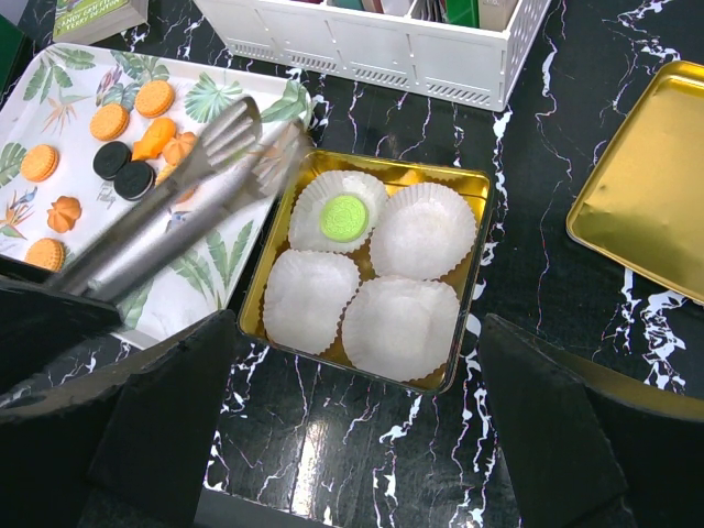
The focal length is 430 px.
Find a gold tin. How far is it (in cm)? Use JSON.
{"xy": [472, 274], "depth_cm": 31.2}
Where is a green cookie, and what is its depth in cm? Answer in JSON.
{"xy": [344, 218], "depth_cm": 39.0}
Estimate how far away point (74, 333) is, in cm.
21.0
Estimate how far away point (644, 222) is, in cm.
33.2
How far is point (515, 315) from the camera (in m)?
0.34
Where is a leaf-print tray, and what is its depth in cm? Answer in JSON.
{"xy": [77, 84], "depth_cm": 56.0}
